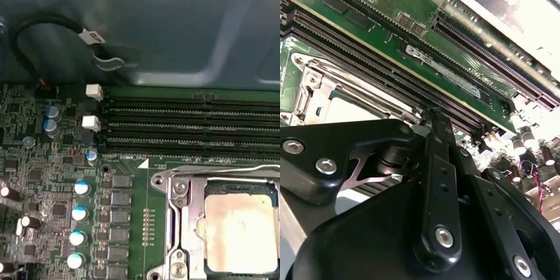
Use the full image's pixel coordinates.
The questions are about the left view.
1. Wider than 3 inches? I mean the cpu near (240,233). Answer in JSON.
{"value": false}
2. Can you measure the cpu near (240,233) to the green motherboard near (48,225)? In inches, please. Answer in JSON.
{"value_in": 4.4}
